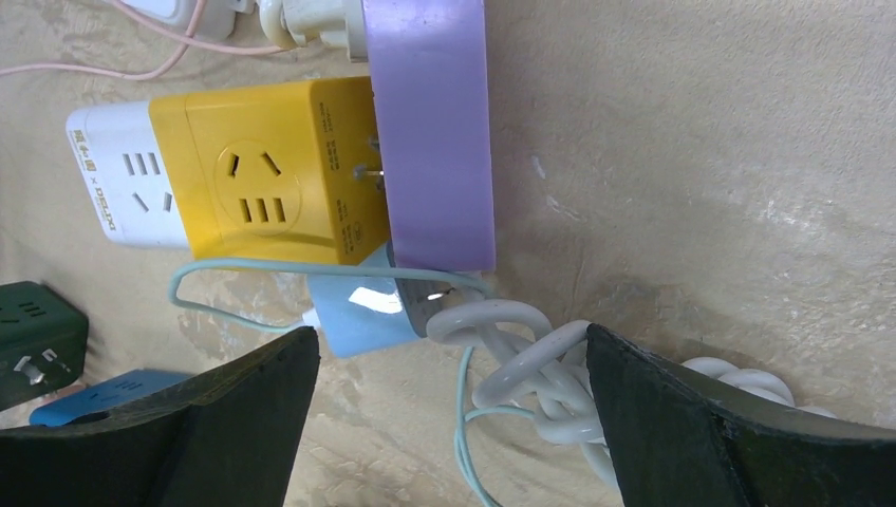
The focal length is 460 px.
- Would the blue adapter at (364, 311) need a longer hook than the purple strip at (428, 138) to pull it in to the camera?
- Yes.
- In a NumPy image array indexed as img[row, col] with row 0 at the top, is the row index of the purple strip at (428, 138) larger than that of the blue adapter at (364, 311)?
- No.
